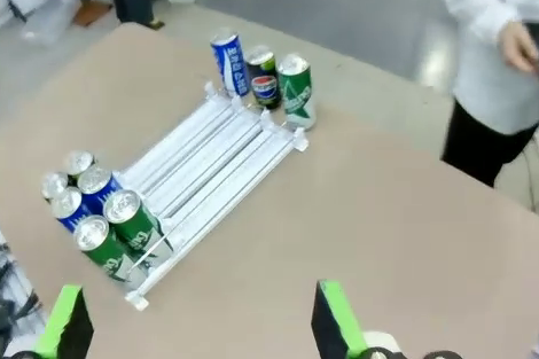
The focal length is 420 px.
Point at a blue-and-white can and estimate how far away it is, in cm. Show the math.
Position in the image: (96, 184)
Opposite edges: (83, 200), (113, 175)
Size in the image = √((113 - 83)² + (200 - 175)²) = 39 px
Physical size ≈ 5.6 cm
Distance = focal length × physical size / size in the image = 420 × 5.6 / 39 = 60.3 cm
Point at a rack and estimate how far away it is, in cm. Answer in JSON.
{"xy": [203, 168], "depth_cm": 71.2}
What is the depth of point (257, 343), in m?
0.508
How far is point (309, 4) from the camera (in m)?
2.525
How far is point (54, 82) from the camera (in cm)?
105.9
